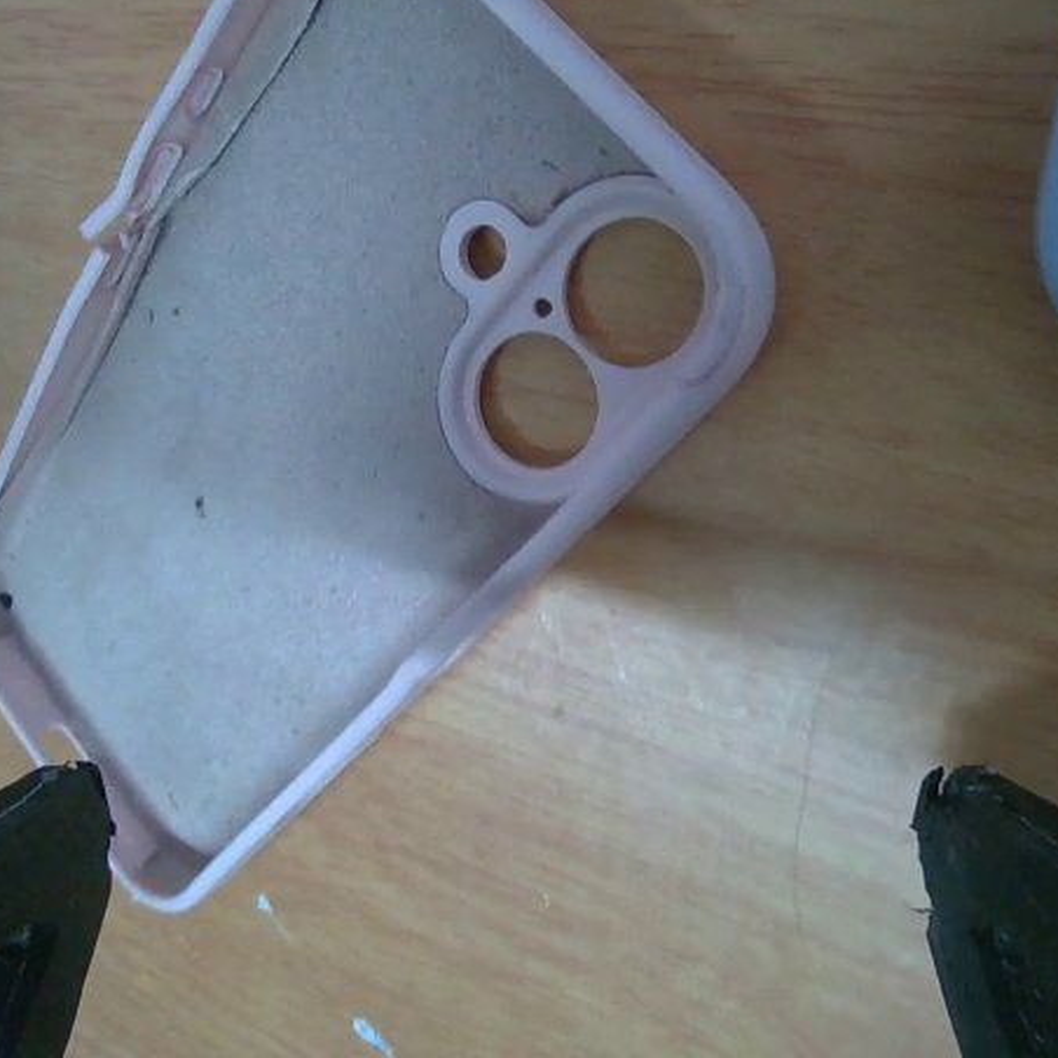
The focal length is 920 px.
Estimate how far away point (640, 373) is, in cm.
10.6
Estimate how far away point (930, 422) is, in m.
0.092
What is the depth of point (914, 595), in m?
0.097
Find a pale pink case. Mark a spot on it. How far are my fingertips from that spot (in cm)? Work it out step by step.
Where the fingertips would meet: at (511, 815), depth ≈ 9.5 cm
Pale pink case: at (256, 520), depth ≈ 14.1 cm
Ahead = object depth − fingertip depth = 14.1 − 9.5 = 4.6 cm
Right of the fingertips ≈ -3.9 cm
Down from the fingertips ≈ -2.9 cm
Total distance = √(ahead² + right² + down²) = √(4.6² + (-3.9)² + (-2.9)²) = 6.7 cm
